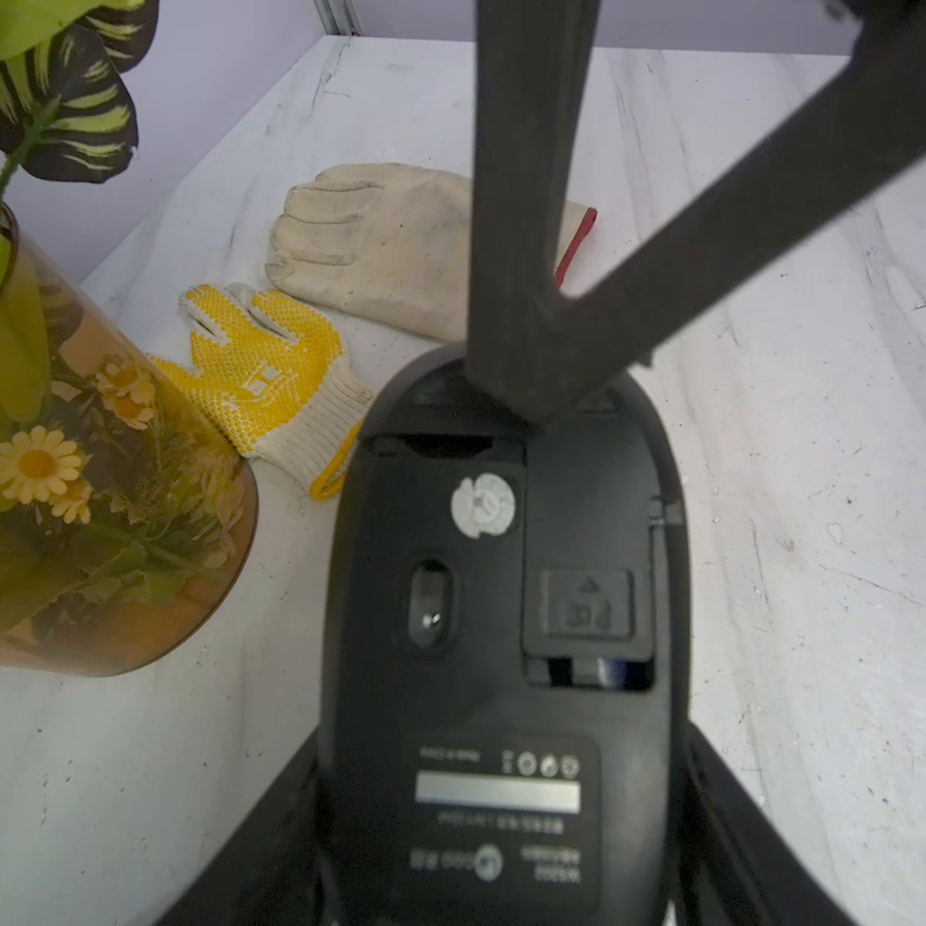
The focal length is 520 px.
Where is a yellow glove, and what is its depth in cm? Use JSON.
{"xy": [272, 383], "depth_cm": 35.1}
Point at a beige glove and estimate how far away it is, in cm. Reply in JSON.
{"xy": [370, 239], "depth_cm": 38.7}
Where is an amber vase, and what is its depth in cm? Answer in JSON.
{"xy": [40, 518], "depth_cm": 19.6}
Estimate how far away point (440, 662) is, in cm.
7.6
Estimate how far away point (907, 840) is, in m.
0.195
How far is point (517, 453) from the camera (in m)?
0.083
